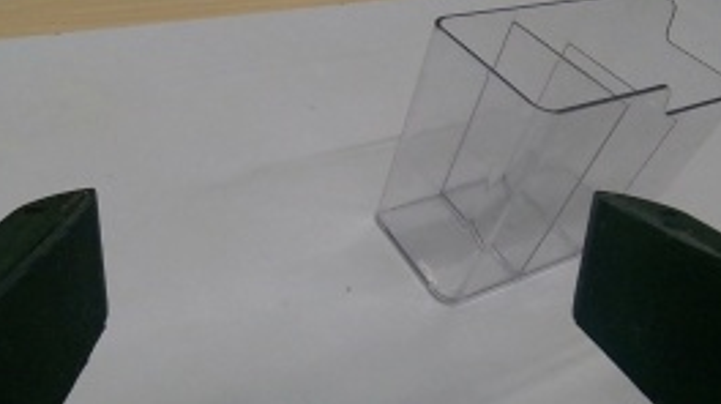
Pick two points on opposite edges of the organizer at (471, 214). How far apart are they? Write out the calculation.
Actual size ≈ 16.0 cm
Opposite edges: (386, 228), (677, 10)
Size in pixels = √((677 − 386)² + (228 − 10)²) = 364 px
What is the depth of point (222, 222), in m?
0.27
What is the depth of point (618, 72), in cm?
27.9
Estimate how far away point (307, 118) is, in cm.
33.3
